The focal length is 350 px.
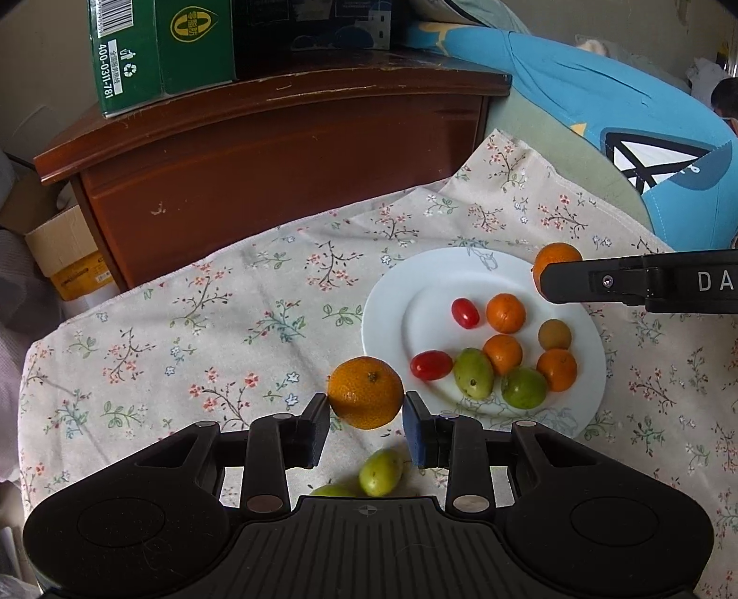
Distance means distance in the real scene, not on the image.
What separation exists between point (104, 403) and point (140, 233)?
157 millimetres

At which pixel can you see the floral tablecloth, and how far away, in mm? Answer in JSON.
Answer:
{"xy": [178, 339], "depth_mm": 259}

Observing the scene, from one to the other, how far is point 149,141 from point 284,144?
0.12 meters

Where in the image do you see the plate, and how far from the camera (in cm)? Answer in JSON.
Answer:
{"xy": [384, 315], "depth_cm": 27.2}

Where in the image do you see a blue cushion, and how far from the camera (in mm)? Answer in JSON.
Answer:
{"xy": [627, 117], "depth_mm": 232}

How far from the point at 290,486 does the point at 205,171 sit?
262 mm

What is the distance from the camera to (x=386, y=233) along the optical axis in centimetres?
36.4

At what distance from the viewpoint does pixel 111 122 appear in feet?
0.62

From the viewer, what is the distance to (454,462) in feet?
0.25

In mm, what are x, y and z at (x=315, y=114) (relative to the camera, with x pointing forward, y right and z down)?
(289, -49, -169)

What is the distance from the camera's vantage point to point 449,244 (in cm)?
34.2

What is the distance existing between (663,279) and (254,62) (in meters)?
0.45

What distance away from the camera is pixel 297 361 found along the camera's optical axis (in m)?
0.25

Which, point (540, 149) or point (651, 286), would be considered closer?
point (651, 286)

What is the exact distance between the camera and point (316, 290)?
11.94 inches

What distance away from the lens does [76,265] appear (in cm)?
35.9

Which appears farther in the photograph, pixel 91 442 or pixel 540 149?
pixel 540 149

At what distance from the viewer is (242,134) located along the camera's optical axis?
0.27 m

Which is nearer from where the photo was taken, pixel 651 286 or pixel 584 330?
pixel 651 286

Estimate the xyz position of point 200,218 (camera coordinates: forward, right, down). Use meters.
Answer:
(0.303, -0.160, -0.078)
